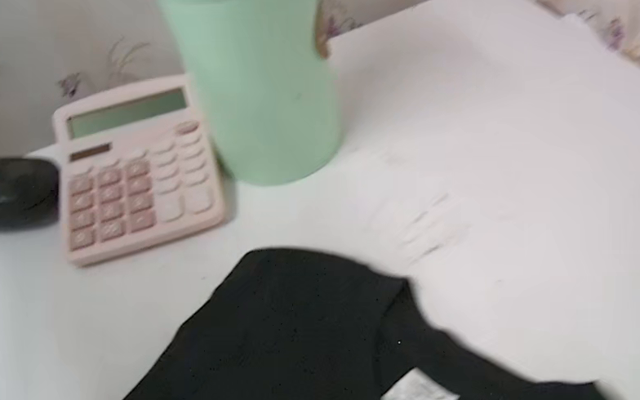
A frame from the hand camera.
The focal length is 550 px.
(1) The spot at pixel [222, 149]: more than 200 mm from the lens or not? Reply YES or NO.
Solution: YES
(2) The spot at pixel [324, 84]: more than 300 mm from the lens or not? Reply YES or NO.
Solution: YES
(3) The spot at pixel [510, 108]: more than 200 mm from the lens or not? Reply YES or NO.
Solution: YES
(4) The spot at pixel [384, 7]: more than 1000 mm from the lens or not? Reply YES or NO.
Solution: NO
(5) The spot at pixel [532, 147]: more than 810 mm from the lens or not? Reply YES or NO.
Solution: NO
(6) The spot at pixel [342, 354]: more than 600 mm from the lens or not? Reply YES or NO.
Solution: NO
